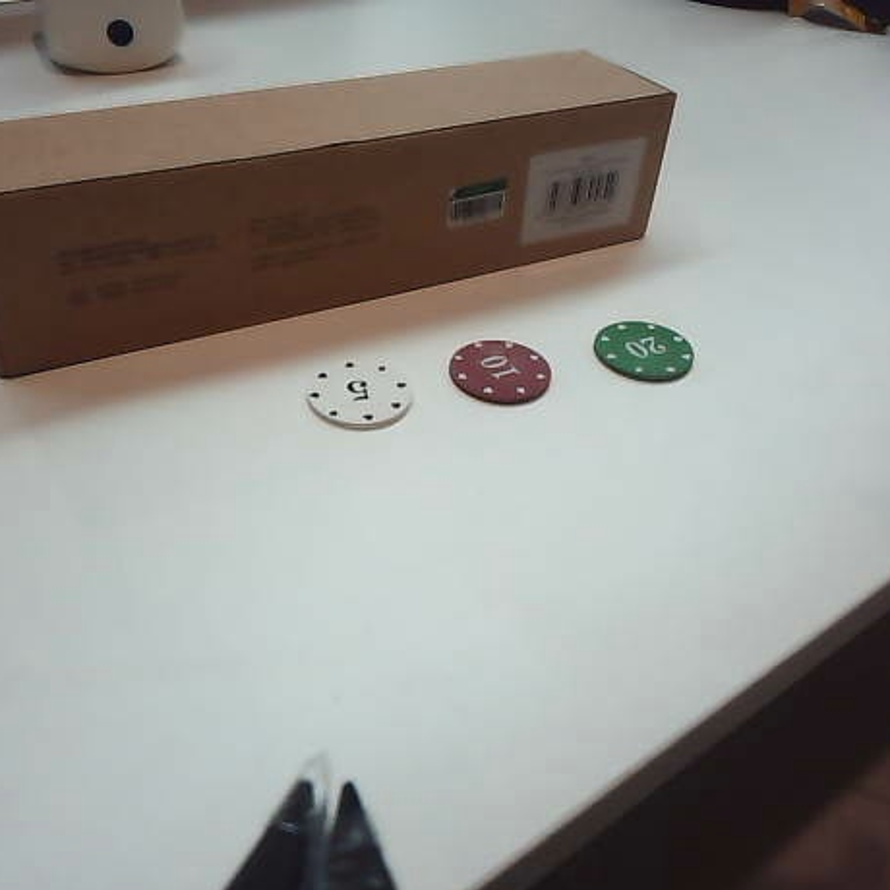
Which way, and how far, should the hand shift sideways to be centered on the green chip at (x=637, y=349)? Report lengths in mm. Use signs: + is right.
97
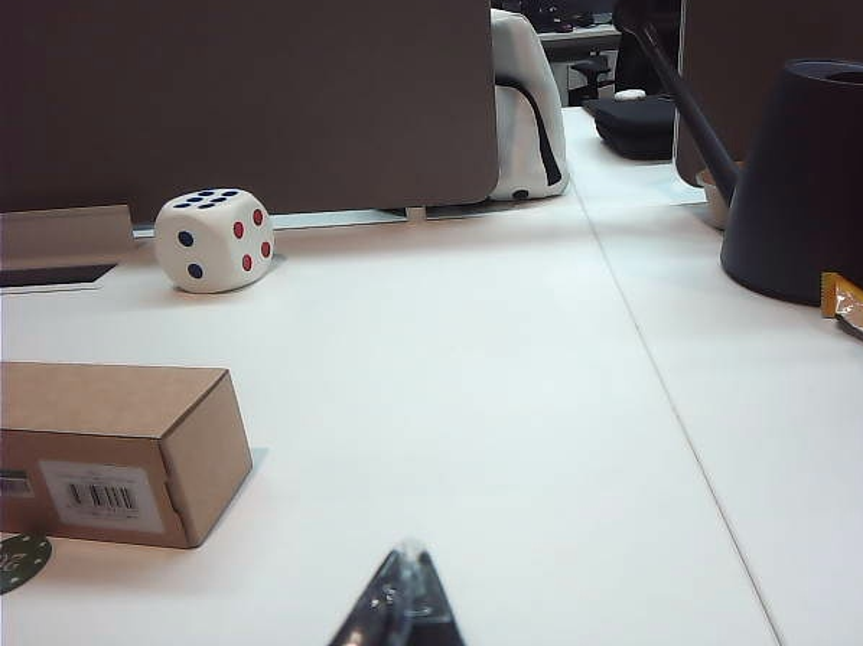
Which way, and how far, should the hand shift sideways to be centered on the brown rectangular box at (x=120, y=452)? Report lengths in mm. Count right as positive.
-159
